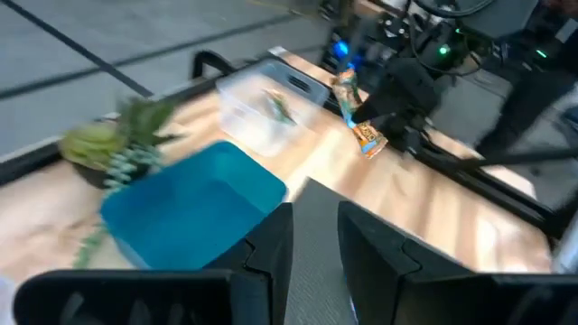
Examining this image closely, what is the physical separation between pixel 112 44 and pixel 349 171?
235.8cm

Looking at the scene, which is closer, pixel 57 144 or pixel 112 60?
pixel 57 144

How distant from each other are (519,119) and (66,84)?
3.207 metres

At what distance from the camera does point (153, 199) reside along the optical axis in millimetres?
358

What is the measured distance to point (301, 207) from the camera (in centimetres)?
45.6

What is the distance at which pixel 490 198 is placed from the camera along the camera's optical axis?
24.17 inches

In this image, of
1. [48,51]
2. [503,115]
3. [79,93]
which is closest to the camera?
[79,93]

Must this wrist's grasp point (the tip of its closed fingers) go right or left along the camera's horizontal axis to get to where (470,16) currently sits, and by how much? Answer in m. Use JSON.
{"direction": "right", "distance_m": 0.175}

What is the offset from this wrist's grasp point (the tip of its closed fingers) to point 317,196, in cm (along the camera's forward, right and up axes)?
(37.2, 3.3, -3.2)

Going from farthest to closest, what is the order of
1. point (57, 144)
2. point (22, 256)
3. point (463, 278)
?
point (57, 144), point (22, 256), point (463, 278)

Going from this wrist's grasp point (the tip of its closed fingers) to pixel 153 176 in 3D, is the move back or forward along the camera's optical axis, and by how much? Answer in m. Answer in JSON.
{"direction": "forward", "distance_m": 0.226}

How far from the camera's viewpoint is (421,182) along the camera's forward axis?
59.3 cm

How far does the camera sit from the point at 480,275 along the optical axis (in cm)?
3.8

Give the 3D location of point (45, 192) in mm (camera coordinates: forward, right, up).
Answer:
(352, -299, -33)

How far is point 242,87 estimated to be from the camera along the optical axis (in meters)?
0.609

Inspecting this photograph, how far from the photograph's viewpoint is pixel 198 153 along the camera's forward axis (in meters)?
0.384

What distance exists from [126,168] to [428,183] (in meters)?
0.541

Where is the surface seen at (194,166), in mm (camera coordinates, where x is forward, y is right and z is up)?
(392, -129, -1)

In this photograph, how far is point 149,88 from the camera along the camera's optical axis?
1.954 metres

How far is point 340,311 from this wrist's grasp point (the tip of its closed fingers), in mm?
296

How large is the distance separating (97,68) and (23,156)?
6.338 feet

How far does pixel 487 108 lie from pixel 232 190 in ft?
12.024

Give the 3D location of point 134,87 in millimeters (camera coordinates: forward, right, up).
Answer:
(1903, -1028, 514)

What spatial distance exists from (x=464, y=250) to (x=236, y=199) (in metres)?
0.390

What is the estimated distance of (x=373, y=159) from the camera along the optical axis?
60.3 cm

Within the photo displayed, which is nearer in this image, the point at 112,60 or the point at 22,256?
the point at 22,256

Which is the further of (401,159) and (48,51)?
(48,51)
